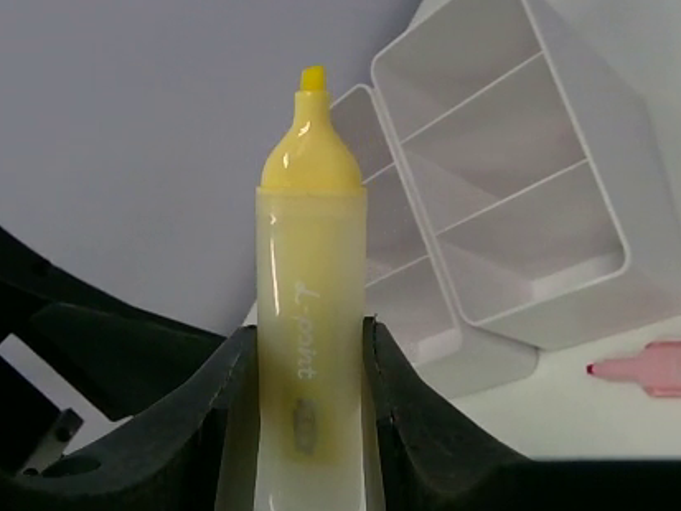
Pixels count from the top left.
Of the two, the spot at (650, 328) and the spot at (619, 35), the farther is the spot at (619, 35).
Between the spot at (30, 112) and the spot at (566, 379), the one that lies farther from the camera is the spot at (30, 112).
Seen from the camera, the spot at (286, 383) lies at a depth of 0.139 m.
